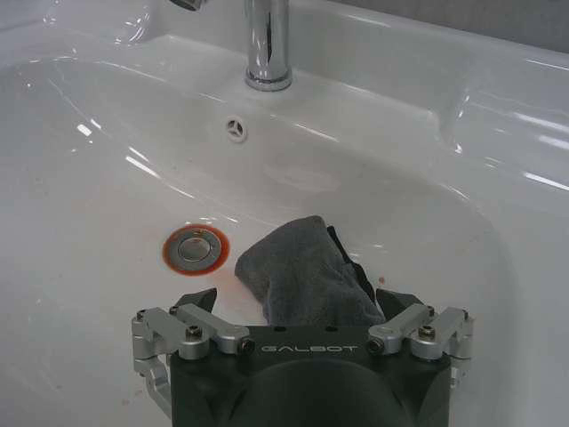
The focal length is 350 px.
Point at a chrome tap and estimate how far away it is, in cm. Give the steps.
Position in the image: (269, 73)
Endpoints: (248, 45), (287, 45)
Apparent size = 287 - 248 = 39 px
Physical size ≈ 4.0 cm
Distance from the camera = focal length * physical size / apparent size = 350 * 4.0 / 39 = 35.9 cm
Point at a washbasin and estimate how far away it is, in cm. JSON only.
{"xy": [428, 153], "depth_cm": 30.5}
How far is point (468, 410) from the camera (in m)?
0.178
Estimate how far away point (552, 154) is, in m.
0.280
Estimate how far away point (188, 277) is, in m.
0.358
